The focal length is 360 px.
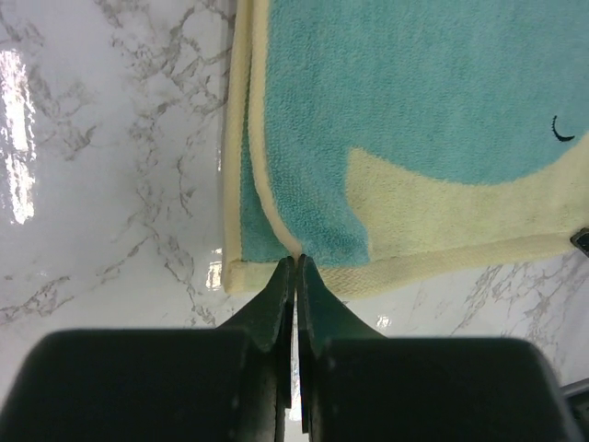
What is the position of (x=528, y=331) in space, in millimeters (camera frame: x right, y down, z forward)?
(198, 95, 309)

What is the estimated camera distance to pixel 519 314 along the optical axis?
0.290 meters

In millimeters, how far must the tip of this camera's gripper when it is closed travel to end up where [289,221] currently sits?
21

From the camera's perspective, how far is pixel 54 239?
5.07 inches

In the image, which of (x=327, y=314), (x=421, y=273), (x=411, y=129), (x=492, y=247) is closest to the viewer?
(x=327, y=314)

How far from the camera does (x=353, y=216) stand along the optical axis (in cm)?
17.2

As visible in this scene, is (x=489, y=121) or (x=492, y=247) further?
(x=492, y=247)

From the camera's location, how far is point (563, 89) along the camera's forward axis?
0.202 meters

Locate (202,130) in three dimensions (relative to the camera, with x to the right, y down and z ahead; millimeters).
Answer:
(-37, -35, 136)

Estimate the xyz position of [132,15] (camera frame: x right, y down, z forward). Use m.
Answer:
(-0.054, -0.066, 0.114)

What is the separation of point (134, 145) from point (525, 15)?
191 millimetres

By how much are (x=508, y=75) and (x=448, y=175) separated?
5.8cm

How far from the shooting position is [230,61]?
0.430ft

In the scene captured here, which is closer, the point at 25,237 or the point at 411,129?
the point at 25,237

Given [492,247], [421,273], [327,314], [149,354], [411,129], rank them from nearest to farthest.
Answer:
[149,354] < [327,314] < [411,129] < [421,273] < [492,247]

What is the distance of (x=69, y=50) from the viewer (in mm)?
111

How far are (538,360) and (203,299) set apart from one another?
0.148m

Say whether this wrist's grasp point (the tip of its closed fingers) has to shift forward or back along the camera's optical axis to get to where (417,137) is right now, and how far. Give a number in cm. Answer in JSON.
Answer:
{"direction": "forward", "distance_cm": 2.5}

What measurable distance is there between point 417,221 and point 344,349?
0.169 m

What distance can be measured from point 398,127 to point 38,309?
168 millimetres

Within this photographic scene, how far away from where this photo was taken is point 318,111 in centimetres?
15.0

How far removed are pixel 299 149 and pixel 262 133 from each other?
0.017m

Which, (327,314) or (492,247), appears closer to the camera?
(327,314)

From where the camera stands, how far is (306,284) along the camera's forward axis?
0.111 m

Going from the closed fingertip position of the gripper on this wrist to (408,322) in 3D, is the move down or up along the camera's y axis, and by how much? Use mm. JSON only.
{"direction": "down", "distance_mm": 46}

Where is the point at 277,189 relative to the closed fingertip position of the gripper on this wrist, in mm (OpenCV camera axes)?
(-8, -32, 1)

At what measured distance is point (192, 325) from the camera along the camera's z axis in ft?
0.544
